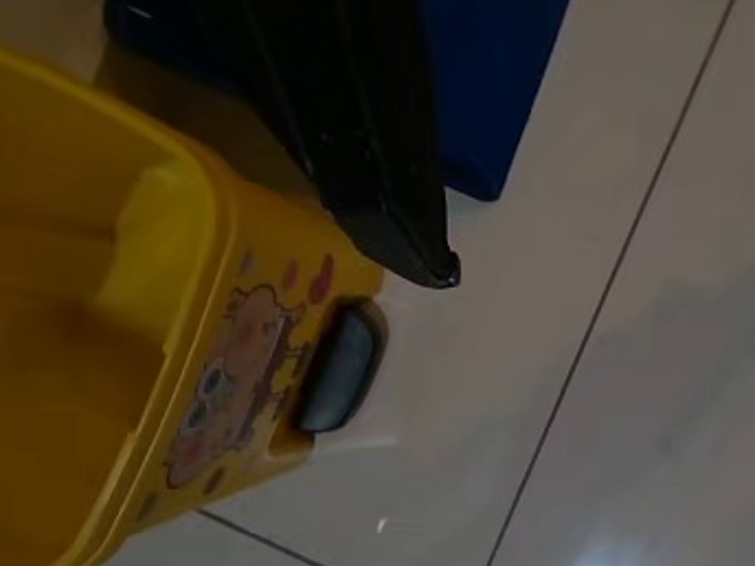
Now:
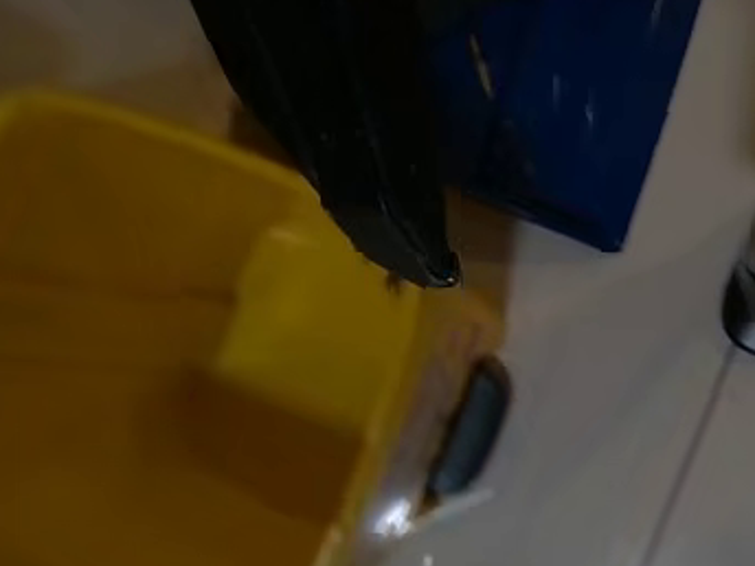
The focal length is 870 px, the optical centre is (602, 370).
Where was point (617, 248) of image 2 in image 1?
[495, 197]
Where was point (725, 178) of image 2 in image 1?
[602, 131]
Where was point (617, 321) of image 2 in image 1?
[492, 268]
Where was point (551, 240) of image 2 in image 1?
hidden
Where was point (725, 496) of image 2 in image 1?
[592, 445]
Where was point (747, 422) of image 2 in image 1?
[616, 372]
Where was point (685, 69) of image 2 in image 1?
[567, 21]
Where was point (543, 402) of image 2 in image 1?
[418, 346]
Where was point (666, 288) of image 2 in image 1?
[540, 237]
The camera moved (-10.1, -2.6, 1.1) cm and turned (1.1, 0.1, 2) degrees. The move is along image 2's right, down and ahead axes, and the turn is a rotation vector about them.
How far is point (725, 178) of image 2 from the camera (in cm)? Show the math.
Match in image 1: (602, 131)
Lens distortion: small
Without the rotation = (602, 131) rotated by (-1.1, -0.1, -2) degrees = (592, 149)
Shift in x = 592 - 725 = -133 px
Pixels from centre = 592 - 602 = -10 px
Depth = (focal length × move right - pixels from centre × move ahead) / shift = (870 × (-10.1) - (-10) × 1.1) / (-133) = (-8787 - (-11)) / (-133) = -8776 / (-133) = 66.0 cm
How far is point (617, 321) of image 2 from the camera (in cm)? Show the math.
Match in image 1: (492, 268)
Lens distortion: small
Without the rotation = (492, 268) rotated by (-1.1, -0.1, -2) degrees = (487, 289)
Shift in x = 487 - 617 = -130 px
Pixels from centre = 487 - 602 = -115 px
Depth = (focal length × move right - pixels from centre × move ahead) / shift = (870 × (-10.1) - (-115) × 1.1) / (-130) = (-8787 - (-126.5)) / (-130) = -8660.5 / (-130) = 66.6 cm
